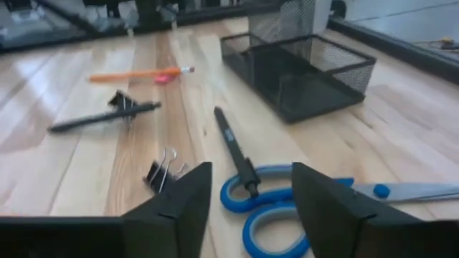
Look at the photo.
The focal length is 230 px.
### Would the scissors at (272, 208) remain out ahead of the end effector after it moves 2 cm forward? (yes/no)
yes

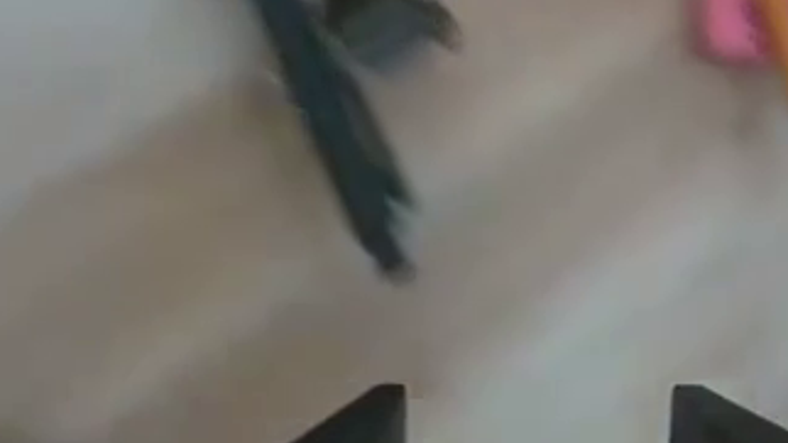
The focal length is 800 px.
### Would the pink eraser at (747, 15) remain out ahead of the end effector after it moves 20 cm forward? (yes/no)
no

